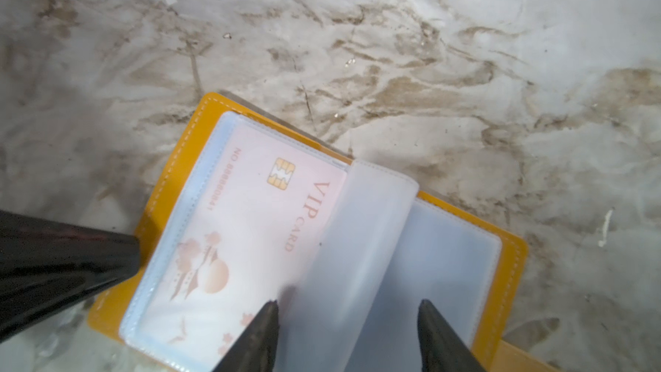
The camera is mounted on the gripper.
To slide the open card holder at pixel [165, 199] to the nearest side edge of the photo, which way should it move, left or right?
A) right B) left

B) left

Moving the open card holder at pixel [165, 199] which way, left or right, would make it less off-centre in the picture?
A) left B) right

B) right

